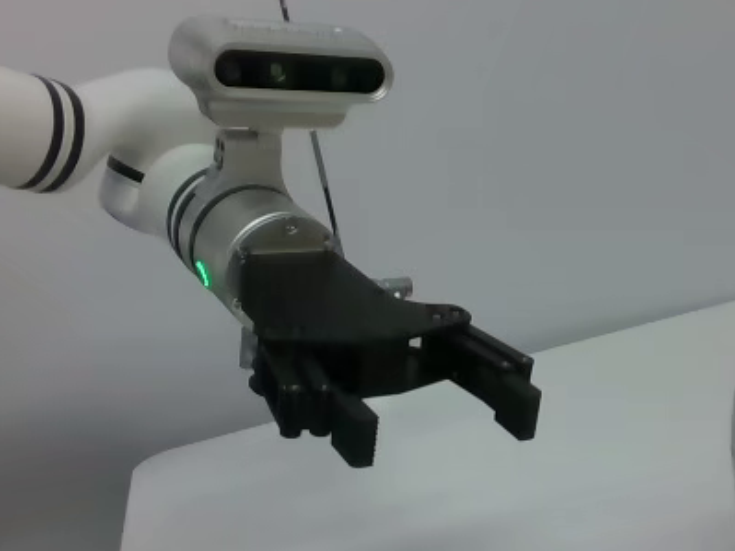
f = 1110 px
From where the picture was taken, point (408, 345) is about 42.0 cm away.
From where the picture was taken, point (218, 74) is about 45.4 cm away.
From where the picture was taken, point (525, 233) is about 90.5 cm away.
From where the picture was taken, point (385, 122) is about 87.2 cm away.
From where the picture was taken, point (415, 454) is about 75.3 cm away.
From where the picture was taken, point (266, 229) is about 47.4 cm away.
